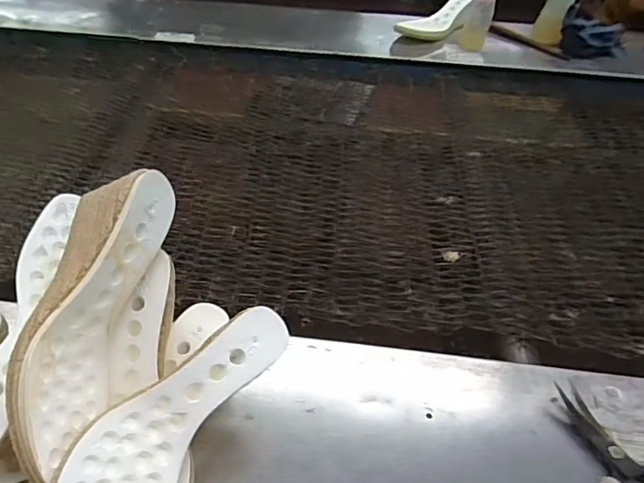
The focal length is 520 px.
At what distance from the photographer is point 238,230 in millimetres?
717

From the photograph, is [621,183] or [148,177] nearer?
[148,177]

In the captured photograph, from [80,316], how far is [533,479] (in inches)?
16.04

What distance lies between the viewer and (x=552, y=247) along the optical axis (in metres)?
0.76

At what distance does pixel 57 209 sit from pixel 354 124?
63.8 centimetres

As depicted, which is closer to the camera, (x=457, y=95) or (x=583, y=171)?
(x=583, y=171)

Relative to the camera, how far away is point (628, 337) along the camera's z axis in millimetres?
633

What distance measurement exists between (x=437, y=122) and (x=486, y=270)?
39.1cm

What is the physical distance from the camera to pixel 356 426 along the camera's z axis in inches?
18.59

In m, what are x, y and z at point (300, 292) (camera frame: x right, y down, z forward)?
(-0.028, 0.065, 0.642)

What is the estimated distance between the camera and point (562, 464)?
0.47 meters

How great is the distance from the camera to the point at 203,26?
1177mm

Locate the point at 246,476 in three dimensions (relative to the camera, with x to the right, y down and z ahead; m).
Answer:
(-0.065, 0.204, 0.423)

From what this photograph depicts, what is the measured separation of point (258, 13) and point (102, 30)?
0.36 metres

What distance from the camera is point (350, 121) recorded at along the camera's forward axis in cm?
99.0

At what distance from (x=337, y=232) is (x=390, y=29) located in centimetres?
69.9

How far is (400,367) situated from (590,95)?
84.5 cm

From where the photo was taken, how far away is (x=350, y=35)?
1.22 m

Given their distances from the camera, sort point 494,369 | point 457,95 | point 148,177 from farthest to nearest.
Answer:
point 457,95 > point 494,369 > point 148,177

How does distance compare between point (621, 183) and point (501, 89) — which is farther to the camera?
point (501, 89)

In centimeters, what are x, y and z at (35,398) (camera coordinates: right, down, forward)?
(-19.4, 10.6, 32.1)

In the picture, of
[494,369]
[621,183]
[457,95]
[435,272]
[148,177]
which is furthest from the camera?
[457,95]

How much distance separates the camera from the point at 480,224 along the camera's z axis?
0.77 metres
